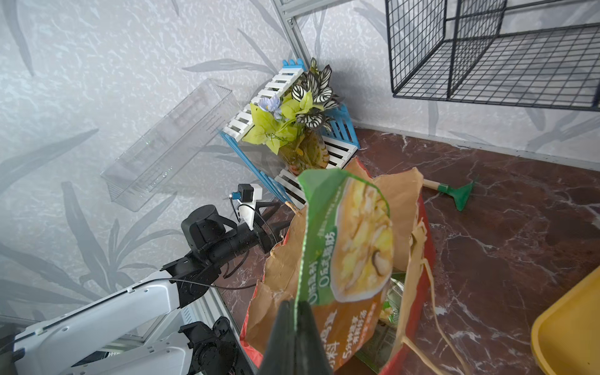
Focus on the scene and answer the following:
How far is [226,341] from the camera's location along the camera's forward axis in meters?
0.540

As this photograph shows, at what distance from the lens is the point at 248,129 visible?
556mm

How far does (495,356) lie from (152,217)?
80.2cm

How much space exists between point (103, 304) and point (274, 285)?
24.6 cm

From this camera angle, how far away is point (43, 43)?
15.82 inches

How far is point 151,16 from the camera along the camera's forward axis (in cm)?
47.9

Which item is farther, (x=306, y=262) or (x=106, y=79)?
(x=106, y=79)

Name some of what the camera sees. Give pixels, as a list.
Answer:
- glossy green sachet (354, 247)

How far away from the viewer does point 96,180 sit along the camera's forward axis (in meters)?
0.512

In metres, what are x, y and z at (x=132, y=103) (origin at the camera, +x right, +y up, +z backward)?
(-0.388, 0.192, -0.508)

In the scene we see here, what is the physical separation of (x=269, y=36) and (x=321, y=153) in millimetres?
369

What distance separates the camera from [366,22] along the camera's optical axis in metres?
0.513

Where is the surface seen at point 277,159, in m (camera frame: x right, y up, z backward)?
(-0.062, 0.105, -0.813)

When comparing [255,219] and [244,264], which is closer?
[255,219]

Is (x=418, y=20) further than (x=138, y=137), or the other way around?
(x=138, y=137)

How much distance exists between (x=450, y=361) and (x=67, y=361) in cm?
55.8

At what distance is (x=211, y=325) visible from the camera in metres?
0.603

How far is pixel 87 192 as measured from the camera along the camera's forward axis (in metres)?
0.511
